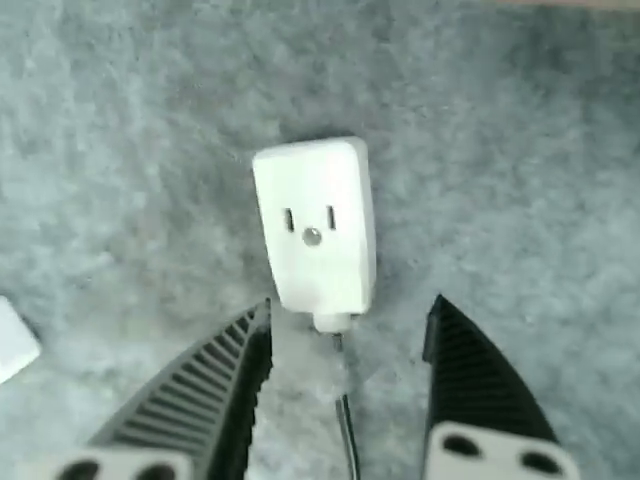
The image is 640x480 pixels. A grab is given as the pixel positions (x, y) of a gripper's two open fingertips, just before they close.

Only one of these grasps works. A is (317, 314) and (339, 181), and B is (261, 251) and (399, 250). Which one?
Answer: B

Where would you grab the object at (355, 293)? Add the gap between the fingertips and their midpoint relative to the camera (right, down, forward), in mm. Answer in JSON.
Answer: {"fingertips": [[246, 245], [414, 235]], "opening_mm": 53, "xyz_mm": [2, 0, 138]}

